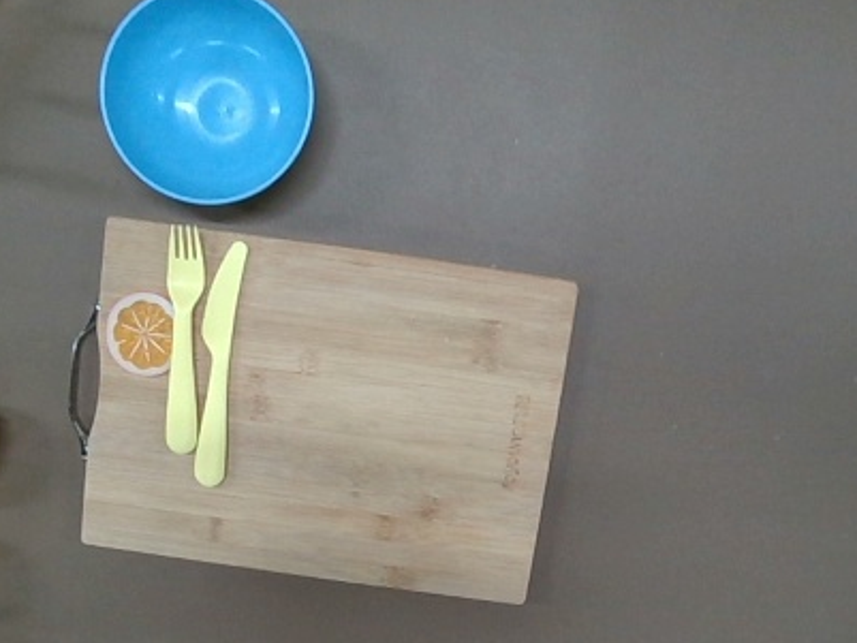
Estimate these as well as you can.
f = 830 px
the cutting board @ (343, 411) long side: 34.4 cm
true width of the cutting board @ (343, 411): 23.6 cm
